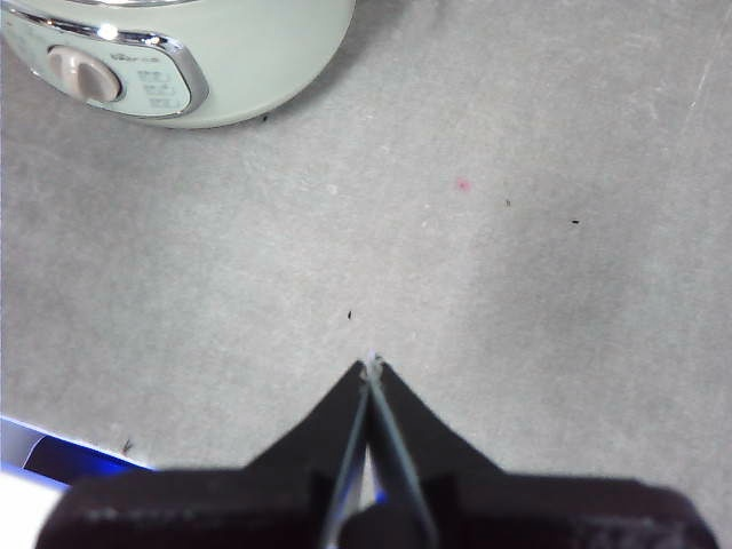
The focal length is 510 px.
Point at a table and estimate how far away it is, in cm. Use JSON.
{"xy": [480, 253], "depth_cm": 38.3}
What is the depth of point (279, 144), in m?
0.393
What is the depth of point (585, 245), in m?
0.390
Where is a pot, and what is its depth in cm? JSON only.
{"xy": [207, 58], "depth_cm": 30.1}
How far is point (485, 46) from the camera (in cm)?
43.1
